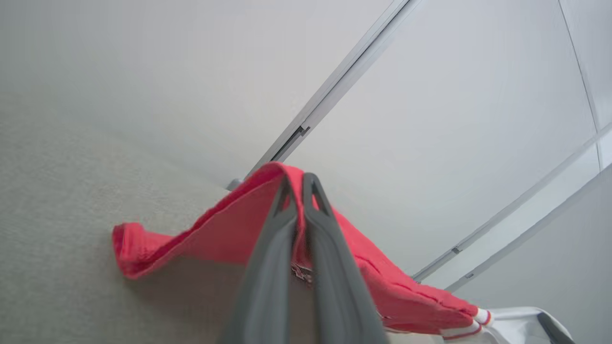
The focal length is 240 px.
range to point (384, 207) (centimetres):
92.9
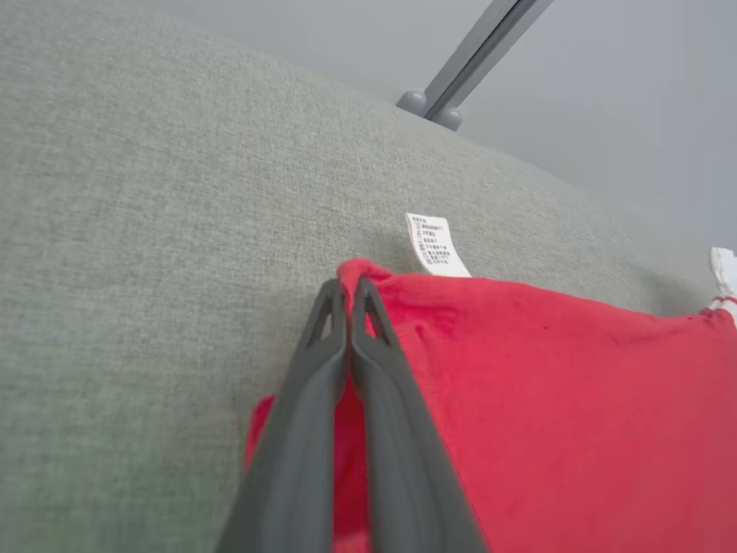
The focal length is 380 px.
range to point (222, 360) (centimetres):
11.1
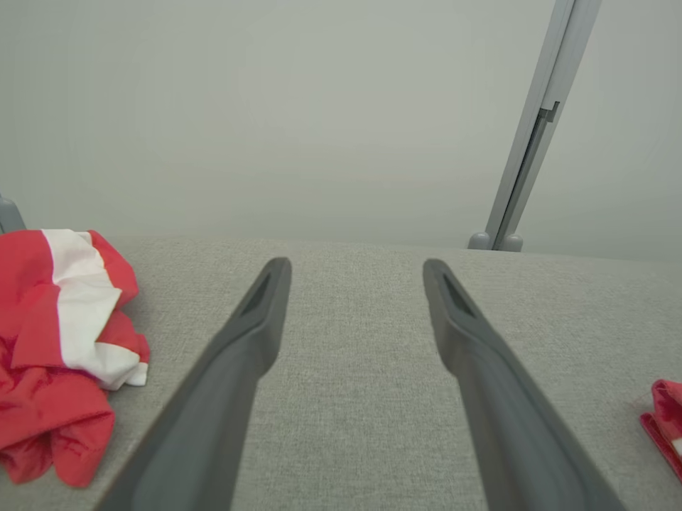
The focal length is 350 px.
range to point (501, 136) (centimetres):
58.6
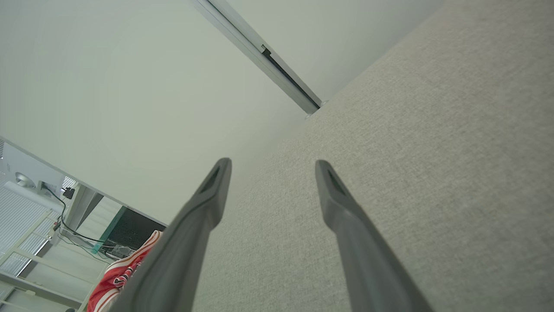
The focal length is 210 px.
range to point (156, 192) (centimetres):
100.0
